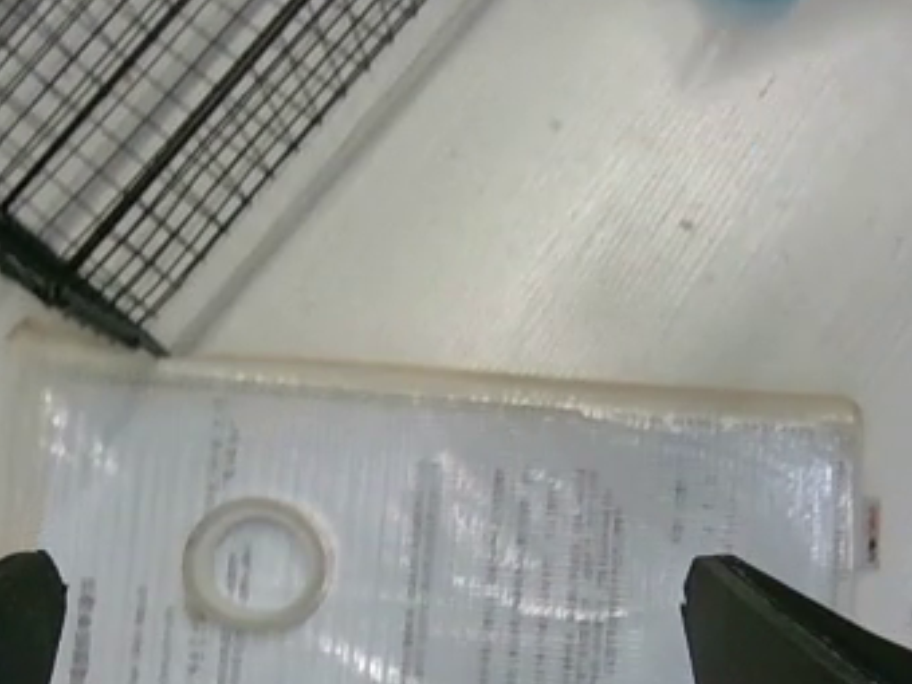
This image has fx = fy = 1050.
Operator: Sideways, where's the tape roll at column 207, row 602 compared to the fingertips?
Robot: left 6.8 centimeters
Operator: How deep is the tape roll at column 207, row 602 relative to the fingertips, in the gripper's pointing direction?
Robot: 12.1 centimeters
